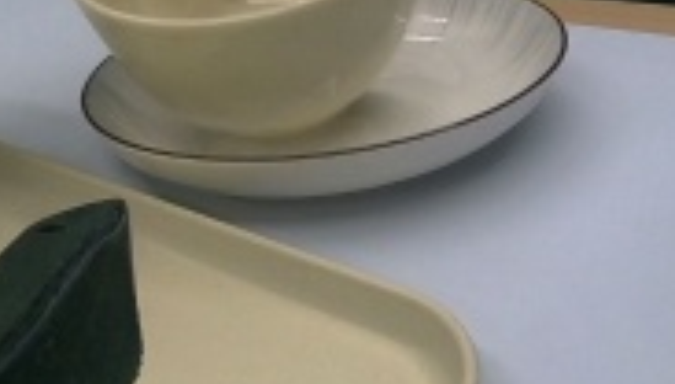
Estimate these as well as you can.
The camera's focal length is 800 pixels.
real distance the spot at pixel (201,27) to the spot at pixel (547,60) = 121 mm
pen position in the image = not found
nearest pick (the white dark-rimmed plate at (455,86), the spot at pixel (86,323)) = the spot at pixel (86,323)
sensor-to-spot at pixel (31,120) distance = 358 mm
